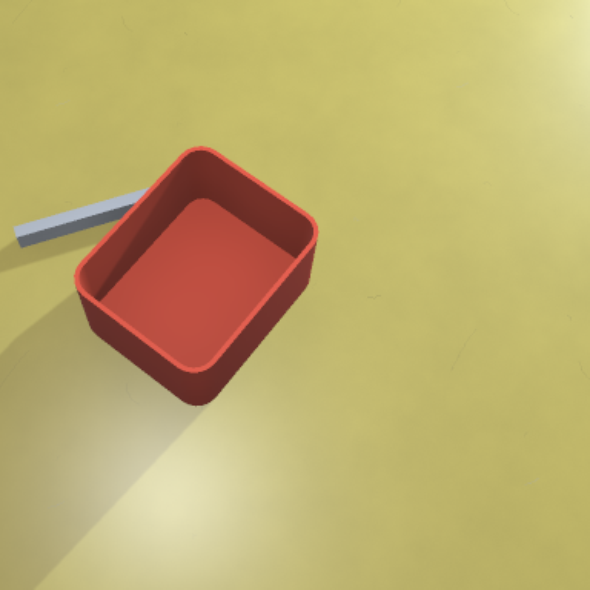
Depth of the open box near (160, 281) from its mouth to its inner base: 6 centimeters
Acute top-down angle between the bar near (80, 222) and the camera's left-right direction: 20 degrees
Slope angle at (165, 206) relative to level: 90 degrees
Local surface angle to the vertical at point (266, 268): 90 degrees
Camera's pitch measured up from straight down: 24 degrees
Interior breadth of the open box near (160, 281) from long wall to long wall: 9 centimeters
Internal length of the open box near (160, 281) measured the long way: 12 centimeters
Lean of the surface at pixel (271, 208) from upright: 0 degrees
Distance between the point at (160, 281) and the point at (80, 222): 7 centimeters
